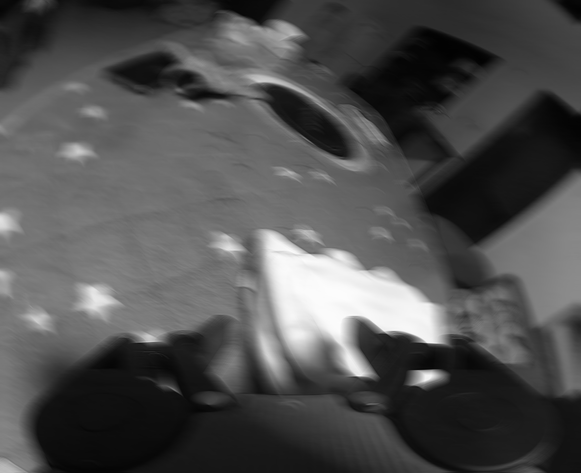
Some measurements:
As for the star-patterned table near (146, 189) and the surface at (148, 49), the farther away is the surface at (148, 49).
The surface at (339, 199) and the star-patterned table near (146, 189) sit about 25.0 centimetres from each other.
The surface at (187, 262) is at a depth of 18.1 centimetres.
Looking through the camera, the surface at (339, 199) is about 35.9 centimetres away.
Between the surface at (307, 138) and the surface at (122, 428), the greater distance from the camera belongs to the surface at (307, 138).
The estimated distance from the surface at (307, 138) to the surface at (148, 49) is 32.8 centimetres.
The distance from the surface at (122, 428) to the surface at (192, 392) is 2.2 centimetres.
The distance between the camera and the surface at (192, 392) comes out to 6.1 centimetres.
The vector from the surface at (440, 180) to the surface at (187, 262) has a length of 267.0 centimetres.
